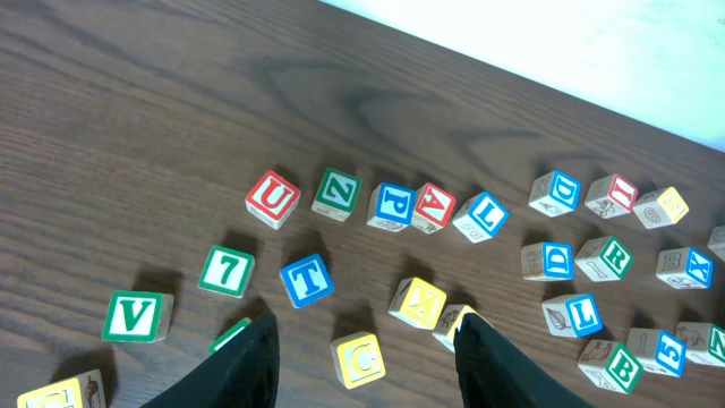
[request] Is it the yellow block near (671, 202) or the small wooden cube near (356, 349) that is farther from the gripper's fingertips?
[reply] yellow block
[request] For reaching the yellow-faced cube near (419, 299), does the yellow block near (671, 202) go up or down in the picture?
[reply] down
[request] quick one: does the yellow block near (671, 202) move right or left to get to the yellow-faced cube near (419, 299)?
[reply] left
